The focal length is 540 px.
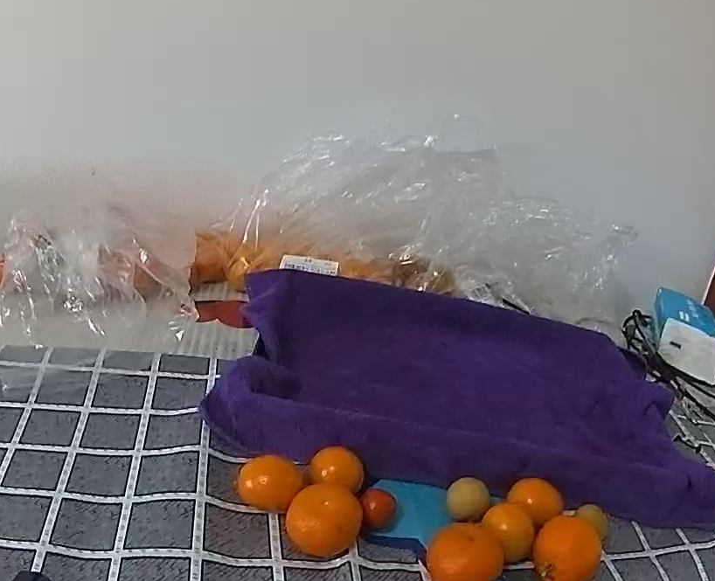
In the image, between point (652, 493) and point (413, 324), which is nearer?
point (652, 493)

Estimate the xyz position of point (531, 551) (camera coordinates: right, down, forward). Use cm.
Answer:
(10.4, 14.0, 26.7)

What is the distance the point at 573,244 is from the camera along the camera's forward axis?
22.28 inches

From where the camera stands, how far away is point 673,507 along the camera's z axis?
32.0 centimetres

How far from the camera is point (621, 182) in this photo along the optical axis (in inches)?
25.36

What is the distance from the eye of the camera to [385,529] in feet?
0.924

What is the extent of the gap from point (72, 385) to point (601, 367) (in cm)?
46.2

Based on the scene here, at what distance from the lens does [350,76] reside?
0.562m

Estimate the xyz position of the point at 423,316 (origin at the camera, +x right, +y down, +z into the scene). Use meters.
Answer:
(0.061, 0.023, 0.497)

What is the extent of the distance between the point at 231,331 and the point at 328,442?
0.589ft

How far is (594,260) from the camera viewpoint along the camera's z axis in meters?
0.576

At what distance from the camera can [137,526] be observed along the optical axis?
0.245m

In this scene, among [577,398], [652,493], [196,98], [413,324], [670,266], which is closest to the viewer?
[652,493]

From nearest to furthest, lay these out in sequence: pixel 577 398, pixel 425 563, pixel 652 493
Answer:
pixel 425 563, pixel 652 493, pixel 577 398

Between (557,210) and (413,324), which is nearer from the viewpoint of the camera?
(413,324)

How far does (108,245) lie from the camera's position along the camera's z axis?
43.3 cm

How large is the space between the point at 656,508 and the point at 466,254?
32.7 centimetres

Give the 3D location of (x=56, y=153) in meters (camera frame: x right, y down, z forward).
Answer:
(-0.331, -0.177, 0.538)

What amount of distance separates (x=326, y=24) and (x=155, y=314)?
36.5cm

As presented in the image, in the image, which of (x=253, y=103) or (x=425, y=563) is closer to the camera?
(x=425, y=563)

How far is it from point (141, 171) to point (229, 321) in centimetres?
23.0

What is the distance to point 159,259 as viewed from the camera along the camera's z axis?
0.440m

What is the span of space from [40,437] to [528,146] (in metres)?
0.586
